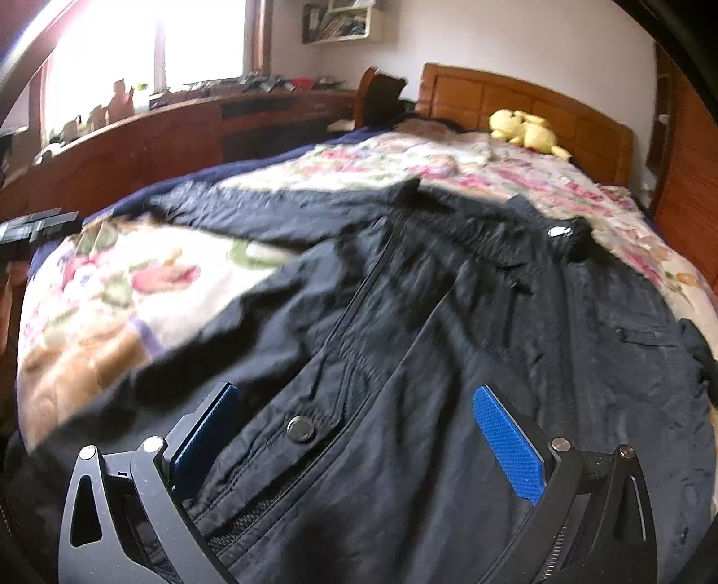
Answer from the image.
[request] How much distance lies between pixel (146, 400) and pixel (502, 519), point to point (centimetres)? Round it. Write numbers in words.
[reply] nineteen centimetres
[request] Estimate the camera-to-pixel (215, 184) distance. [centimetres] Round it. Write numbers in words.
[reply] forty-nine centimetres
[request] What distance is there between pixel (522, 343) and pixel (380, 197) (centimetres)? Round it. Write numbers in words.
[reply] twenty-two centimetres
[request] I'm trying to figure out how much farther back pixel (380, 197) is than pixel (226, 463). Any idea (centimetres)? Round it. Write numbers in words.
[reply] twenty centimetres
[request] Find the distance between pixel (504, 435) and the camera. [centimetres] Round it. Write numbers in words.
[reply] eight centimetres
